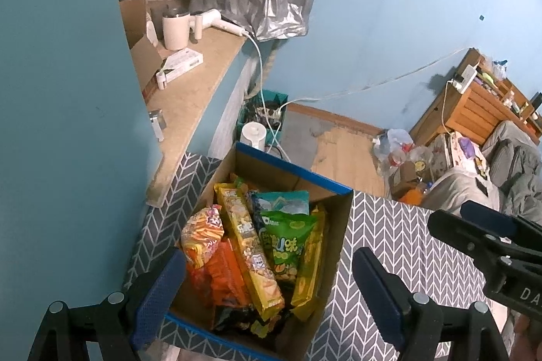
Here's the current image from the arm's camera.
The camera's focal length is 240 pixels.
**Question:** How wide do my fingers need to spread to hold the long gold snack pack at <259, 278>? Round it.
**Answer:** Around 4 cm.

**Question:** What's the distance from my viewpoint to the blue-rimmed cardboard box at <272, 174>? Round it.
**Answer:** Around 44 cm.

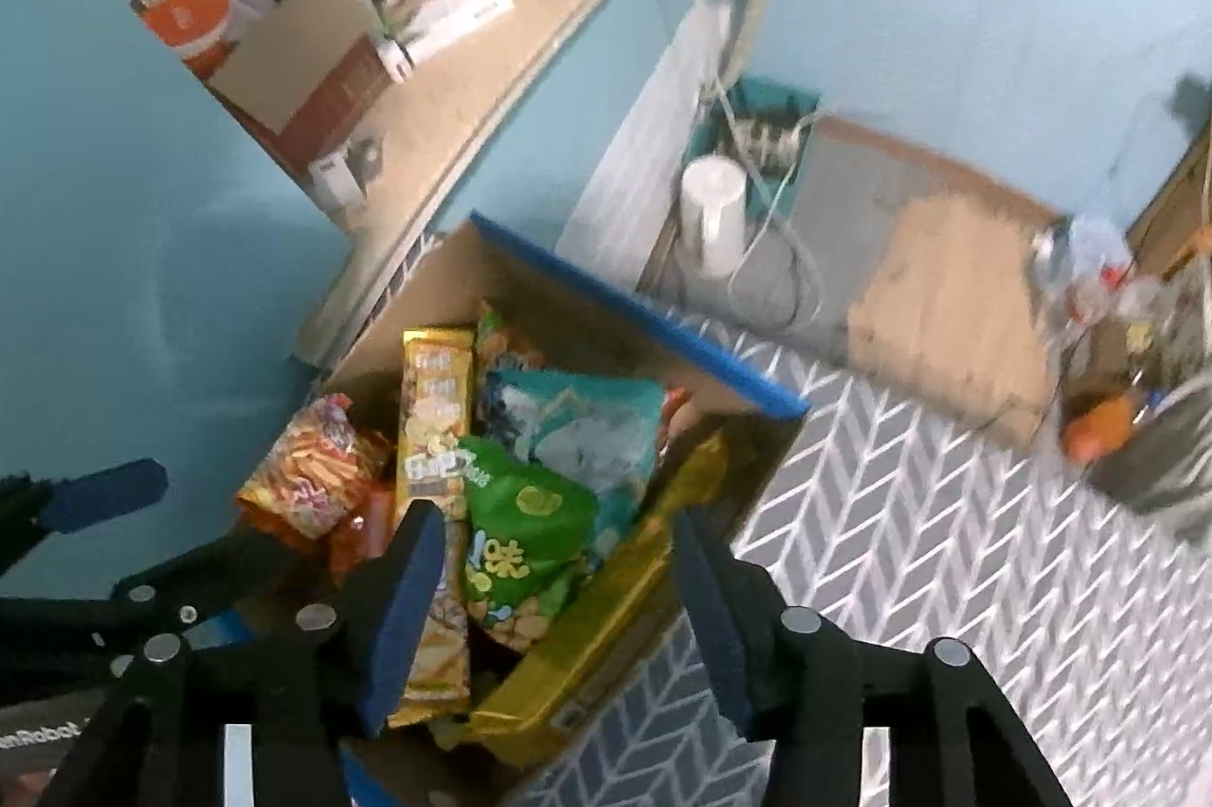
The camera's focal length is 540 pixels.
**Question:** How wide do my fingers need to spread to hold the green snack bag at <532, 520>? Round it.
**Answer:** Around 5 cm.

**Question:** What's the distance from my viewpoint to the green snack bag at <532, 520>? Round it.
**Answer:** Around 22 cm.

